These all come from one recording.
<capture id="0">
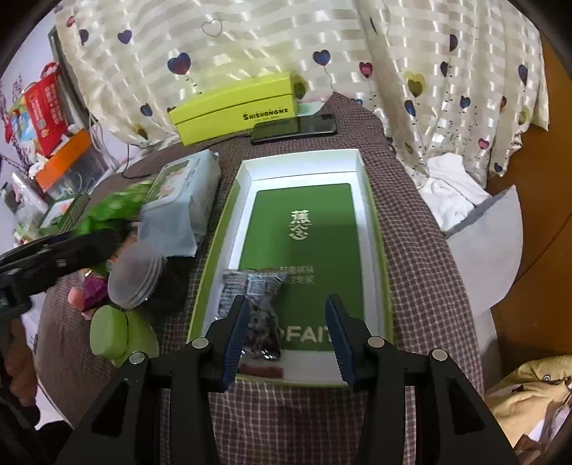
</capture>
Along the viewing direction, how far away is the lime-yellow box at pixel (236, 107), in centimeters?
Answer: ~38.3 cm
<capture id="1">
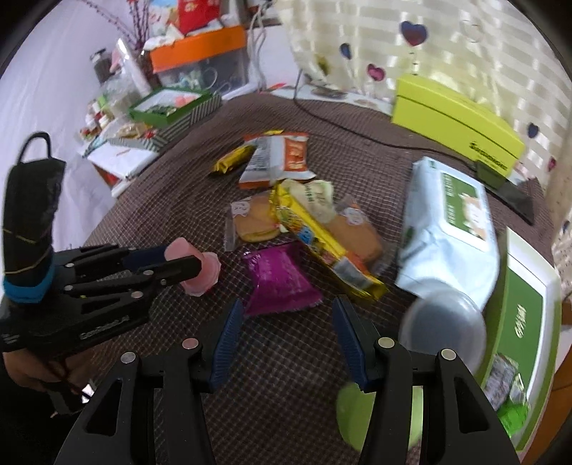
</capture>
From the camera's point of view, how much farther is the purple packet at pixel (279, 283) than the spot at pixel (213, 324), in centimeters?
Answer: ~8.0 cm
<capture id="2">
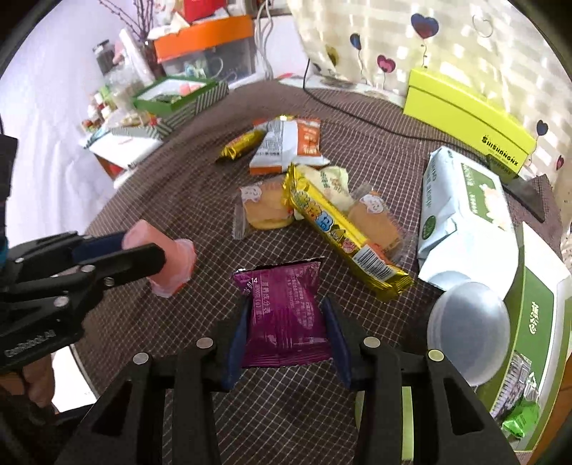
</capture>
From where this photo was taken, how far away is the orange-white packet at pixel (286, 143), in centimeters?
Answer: ~21.3 cm
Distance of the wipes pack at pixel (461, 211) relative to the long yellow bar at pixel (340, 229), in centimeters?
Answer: ~10.2 cm
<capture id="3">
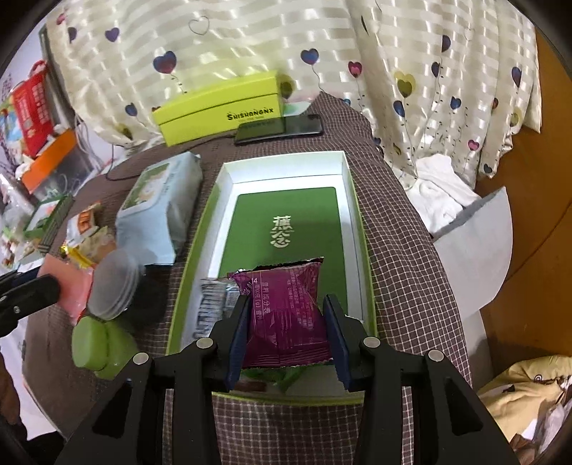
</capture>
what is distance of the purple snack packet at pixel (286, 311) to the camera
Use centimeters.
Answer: ~10.7 cm
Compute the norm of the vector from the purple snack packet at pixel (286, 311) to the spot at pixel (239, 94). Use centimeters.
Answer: ~40.9 cm
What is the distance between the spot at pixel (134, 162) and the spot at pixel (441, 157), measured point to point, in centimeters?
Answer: ~92.6 cm
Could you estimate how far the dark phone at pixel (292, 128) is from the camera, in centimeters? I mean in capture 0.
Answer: ~37.0 cm
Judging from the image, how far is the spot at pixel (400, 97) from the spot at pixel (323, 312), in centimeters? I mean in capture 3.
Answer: ~49.8 cm
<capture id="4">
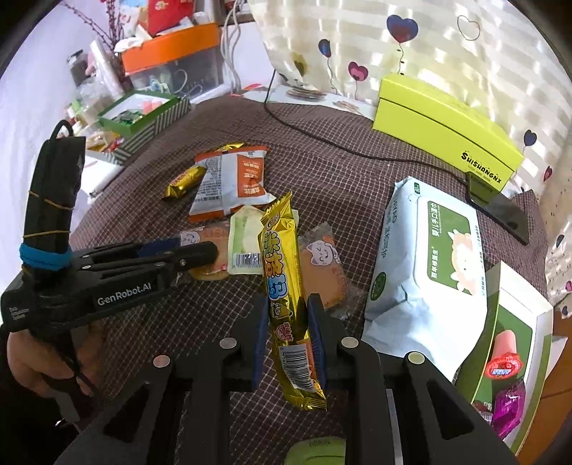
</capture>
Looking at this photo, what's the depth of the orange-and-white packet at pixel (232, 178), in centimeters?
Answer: ~19.7 cm
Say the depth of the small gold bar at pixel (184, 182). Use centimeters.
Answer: ~24.1 cm
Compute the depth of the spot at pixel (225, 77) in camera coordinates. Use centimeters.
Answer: ~50.0 cm
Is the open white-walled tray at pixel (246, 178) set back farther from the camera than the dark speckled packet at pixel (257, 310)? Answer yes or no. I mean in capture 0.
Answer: yes
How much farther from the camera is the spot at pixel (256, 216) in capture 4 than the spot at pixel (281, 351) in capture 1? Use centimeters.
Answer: 4.1 cm
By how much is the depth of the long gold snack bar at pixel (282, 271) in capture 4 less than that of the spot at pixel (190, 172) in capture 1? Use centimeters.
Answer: 17.7 cm
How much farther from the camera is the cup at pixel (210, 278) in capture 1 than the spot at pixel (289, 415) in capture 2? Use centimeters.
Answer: 6.0 cm
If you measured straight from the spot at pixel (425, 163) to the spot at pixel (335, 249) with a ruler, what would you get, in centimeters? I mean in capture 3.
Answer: ~63.2 cm
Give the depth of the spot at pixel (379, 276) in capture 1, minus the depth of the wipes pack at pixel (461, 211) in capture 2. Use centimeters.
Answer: 6.1 cm
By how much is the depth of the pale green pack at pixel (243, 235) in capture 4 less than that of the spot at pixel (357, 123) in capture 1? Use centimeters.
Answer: 13.5 cm
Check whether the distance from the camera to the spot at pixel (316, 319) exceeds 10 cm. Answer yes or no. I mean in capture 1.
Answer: yes
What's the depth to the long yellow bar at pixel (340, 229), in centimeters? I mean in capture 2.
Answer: ~15.7 cm
